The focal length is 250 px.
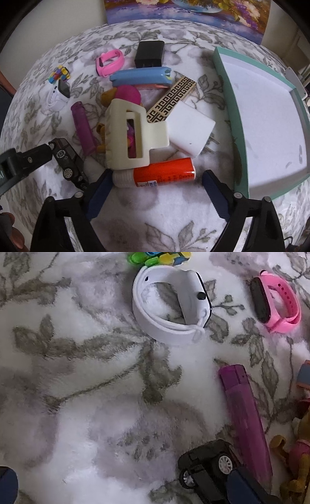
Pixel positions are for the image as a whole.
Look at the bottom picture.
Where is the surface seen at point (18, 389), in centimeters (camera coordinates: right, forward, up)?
(-8.4, 13.6, -0.6)

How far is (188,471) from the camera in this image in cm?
13.3

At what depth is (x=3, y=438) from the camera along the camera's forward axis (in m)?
0.124

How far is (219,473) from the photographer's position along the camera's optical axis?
0.115 meters

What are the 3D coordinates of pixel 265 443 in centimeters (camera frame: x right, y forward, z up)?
(7.7, 15.3, -4.2)

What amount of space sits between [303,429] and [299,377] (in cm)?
4.8

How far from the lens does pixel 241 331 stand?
188 millimetres

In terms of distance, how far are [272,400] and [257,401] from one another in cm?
1.6

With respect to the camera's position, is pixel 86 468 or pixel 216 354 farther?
pixel 216 354

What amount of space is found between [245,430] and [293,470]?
0.169ft

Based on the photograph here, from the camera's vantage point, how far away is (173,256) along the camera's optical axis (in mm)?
174

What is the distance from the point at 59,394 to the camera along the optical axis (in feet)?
0.462

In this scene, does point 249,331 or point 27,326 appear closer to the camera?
point 27,326

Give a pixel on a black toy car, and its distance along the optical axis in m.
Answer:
[211, 475], 0.119 m

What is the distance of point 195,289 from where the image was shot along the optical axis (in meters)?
0.151

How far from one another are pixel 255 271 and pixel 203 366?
0.440 feet

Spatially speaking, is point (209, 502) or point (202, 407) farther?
point (202, 407)

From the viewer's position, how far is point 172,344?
0.167 meters
